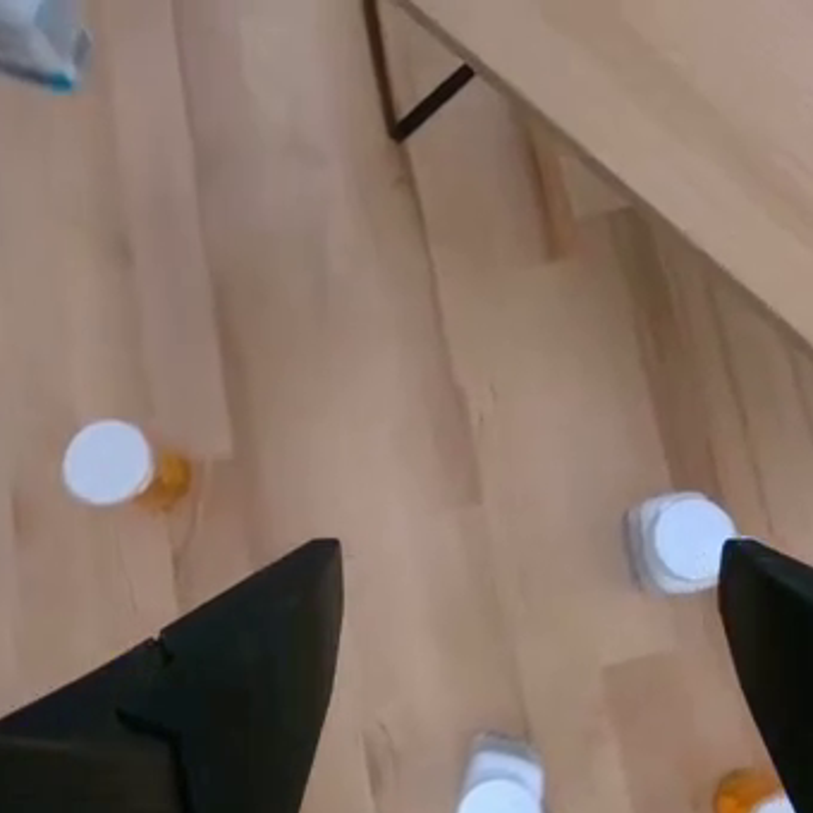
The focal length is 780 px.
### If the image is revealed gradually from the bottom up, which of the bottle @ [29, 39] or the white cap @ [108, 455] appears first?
the white cap

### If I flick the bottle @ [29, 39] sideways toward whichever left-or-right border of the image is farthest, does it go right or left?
right

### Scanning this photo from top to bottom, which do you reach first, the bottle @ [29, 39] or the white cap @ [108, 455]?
the bottle

